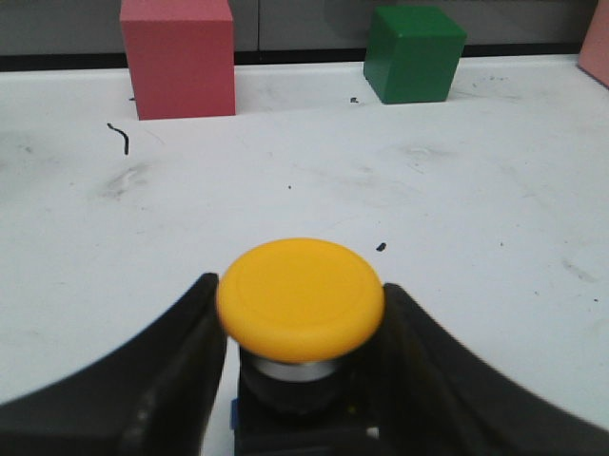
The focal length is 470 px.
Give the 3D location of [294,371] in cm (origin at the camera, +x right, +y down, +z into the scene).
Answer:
(-0.2, 3.3, 9.5)

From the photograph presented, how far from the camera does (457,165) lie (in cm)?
27.8

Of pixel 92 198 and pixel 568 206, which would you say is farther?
pixel 568 206

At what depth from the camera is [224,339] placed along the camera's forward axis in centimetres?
11.3

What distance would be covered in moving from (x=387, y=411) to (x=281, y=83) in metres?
0.273

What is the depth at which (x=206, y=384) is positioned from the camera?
95 millimetres

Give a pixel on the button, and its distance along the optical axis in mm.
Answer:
[300, 299], 100 mm

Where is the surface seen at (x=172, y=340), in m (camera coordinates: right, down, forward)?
(-0.023, 0.024, 0.083)

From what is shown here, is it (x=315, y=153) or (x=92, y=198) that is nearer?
(x=92, y=198)

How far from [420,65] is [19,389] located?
0.908ft

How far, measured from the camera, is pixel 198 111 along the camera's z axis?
0.291 m

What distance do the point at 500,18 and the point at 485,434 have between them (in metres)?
0.391

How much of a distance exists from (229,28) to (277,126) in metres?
0.064

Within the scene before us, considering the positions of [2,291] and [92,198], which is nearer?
[2,291]

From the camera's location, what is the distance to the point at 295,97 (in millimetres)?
323

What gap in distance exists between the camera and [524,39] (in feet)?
1.324

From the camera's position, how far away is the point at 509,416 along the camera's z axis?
65mm

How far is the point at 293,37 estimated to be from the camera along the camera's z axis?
0.354 m
